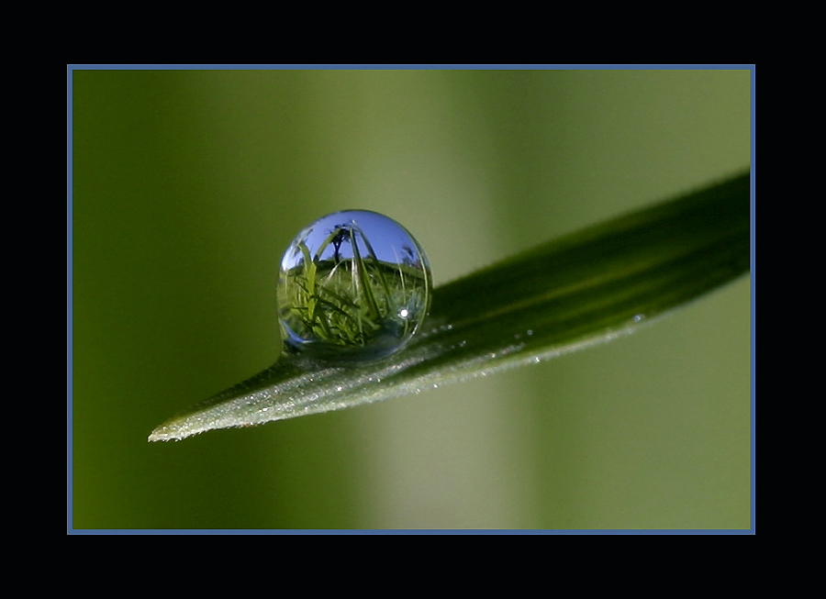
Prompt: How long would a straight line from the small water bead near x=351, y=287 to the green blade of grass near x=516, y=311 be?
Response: 0.003 m.

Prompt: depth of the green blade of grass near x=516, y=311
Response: 0.020 m.

